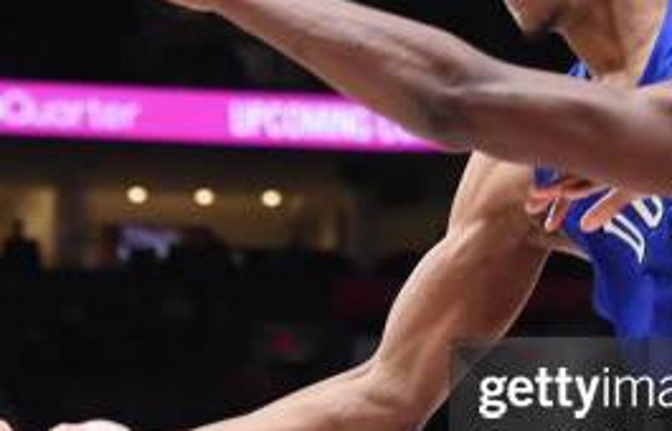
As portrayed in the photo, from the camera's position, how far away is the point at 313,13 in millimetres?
2440

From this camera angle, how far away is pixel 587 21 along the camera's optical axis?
4.11 metres

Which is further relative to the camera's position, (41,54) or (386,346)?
(41,54)

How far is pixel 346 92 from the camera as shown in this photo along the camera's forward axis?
2.40 m

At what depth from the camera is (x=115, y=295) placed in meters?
21.3

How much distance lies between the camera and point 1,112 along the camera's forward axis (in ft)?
68.9

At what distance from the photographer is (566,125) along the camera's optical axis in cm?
222

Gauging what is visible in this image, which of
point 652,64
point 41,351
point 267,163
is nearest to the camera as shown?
point 652,64

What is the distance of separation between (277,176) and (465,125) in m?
22.2

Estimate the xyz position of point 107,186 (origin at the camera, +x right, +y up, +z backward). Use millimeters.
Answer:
(-2810, 359, -24302)

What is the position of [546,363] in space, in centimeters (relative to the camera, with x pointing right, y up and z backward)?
(211, -149, -1981)

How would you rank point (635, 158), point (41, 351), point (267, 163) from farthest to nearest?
1. point (267, 163)
2. point (41, 351)
3. point (635, 158)

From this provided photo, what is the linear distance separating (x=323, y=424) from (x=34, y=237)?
2096 cm

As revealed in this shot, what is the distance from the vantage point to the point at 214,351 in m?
20.8

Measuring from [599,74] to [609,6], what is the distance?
0.48ft

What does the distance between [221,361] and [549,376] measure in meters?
4.00

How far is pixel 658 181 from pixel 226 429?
1.87 meters

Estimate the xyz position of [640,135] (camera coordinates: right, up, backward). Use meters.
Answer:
(0.35, 0.09, -2.26)

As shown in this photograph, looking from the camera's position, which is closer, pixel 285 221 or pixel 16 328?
pixel 16 328

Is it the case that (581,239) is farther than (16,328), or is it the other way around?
(16,328)

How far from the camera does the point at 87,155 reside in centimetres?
2393

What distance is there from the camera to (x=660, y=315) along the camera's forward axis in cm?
383

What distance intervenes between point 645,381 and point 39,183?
20.4 metres
